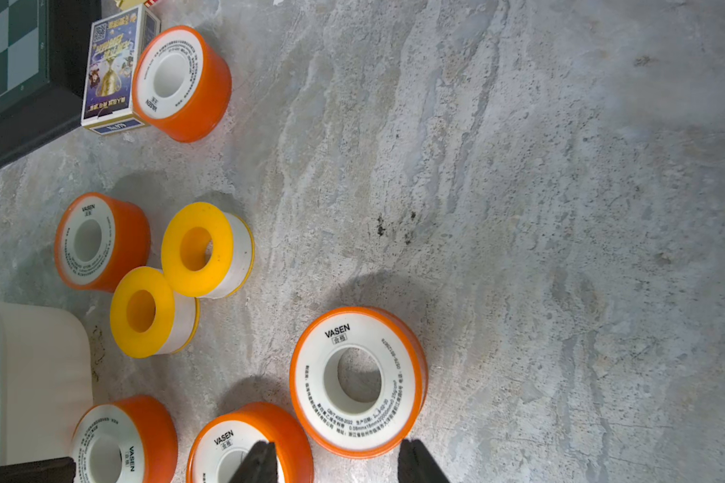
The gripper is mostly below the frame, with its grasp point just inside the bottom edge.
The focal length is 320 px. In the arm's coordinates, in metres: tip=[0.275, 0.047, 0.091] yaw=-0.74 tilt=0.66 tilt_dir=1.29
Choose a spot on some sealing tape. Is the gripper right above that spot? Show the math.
Sealing tape: pixel (357, 430)
Where the gripper would land: (375, 403)
Error right in the image: about -0.009 m
Error up in the image: about -0.012 m
Image right, in the arm's axes = (cos(yaw), sin(yaw)) = (cos(-0.74), sin(-0.74)) = (0.738, -0.674)
Image up, in the arm's axes = (-sin(yaw), cos(yaw)) = (0.674, 0.738)
Move = error right * image right + error up * image up = -0.009 * (0.738, -0.674) + (-0.012) * (0.674, 0.738) = (-0.015, -0.003) m
Goal = tip + move = (0.275, 0.047) + (-0.015, -0.003) = (0.260, 0.044) m
Distance to move = sqrt((-0.015)^2 + (-0.003)^2) = 0.015 m
Lined up (within 0.02 m)? 0.015 < 0.02, so yes
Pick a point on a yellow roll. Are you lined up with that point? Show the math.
Yellow roll: pixel (153, 316)
Where the gripper would land: (375, 403)
Error right in the image: about -0.163 m
Error up in the image: about 0.037 m
Image right, in the arm's axes = (cos(yaw), sin(yaw)) = (cos(-0.74), sin(-0.74)) = (0.738, -0.674)
Image up, in the arm's axes = (-sin(yaw), cos(yaw)) = (0.674, 0.738)
Move = error right * image right + error up * image up = -0.163 * (0.738, -0.674) + 0.037 * (0.674, 0.738) = (-0.095, 0.137) m
Goal = tip + move = (0.275, 0.047) + (-0.095, 0.137) = (0.180, 0.184) m
Distance to move = sqrt((-0.095)^2 + 0.137^2) = 0.167 m
Lined up (within 0.02 m)? 0.167 >= 0.02, so no
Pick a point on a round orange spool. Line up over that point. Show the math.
Round orange spool: pixel (182, 79)
Where the gripper would land: (375, 403)
Error right in the image: about -0.140 m
Error up in the image: about 0.195 m
Image right, in the arm's axes = (cos(yaw), sin(yaw)) = (cos(-0.74), sin(-0.74)) = (0.738, -0.674)
Image up, in the arm's axes = (-sin(yaw), cos(yaw)) = (0.674, 0.738)
Move = error right * image right + error up * image up = -0.140 * (0.738, -0.674) + 0.195 * (0.674, 0.738) = (0.028, 0.238) m
Goal = tip + move = (0.275, 0.047) + (0.028, 0.238) = (0.303, 0.285) m
Distance to move = sqrt(0.028^2 + 0.238^2) = 0.240 m
Lined up before moving (within 0.02 m)? 0.240 >= 0.02, so no
